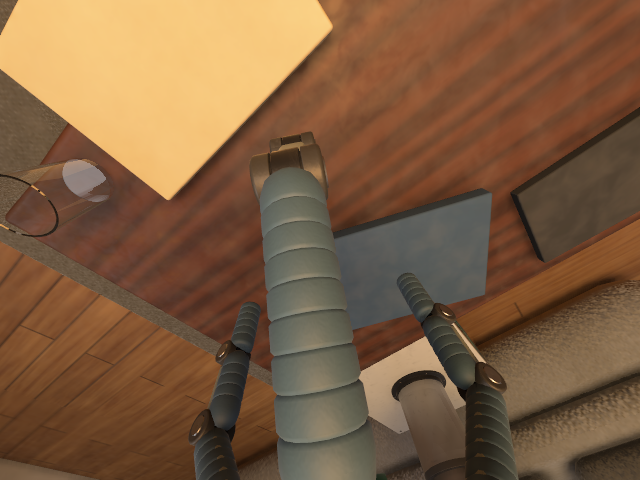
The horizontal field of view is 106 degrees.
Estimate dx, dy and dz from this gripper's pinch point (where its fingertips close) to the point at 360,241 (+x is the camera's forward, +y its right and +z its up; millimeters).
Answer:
(217, 65, 9)

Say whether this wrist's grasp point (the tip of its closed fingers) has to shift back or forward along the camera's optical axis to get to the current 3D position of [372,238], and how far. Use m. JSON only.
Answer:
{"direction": "forward", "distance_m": 0.216}

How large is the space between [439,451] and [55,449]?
7.382 feet

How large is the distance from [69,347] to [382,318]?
4.647ft

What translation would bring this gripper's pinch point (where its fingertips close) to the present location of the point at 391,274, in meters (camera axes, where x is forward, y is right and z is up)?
(0.256, 0.127, -0.049)

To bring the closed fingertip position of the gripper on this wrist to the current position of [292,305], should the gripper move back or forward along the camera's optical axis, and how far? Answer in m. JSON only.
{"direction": "back", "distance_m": 0.134}

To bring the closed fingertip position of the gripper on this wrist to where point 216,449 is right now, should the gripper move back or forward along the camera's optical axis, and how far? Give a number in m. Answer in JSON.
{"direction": "back", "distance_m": 0.068}

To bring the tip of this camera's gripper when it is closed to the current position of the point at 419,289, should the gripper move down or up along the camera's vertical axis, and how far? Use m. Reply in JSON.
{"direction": "down", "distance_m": 0.023}

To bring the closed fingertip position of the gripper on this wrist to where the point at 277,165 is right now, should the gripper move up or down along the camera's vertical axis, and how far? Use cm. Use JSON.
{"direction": "up", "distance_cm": 2.9}

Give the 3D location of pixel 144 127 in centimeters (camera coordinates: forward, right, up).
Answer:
(29.4, -21.2, 13.6)

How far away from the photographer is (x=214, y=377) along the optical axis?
127.4 centimetres

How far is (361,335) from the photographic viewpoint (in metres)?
0.548

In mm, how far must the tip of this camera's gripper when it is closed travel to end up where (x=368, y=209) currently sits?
241

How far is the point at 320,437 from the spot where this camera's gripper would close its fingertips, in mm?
142

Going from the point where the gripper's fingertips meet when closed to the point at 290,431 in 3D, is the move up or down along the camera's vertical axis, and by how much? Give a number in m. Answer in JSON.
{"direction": "down", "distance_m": 0.017}

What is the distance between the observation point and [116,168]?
335 millimetres

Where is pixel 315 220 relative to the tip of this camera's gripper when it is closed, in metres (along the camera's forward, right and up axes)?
(-0.125, -0.001, 0.016)

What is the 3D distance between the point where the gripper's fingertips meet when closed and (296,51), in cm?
24.1

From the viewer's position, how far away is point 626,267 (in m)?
1.112

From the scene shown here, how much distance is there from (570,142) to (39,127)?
3.854ft
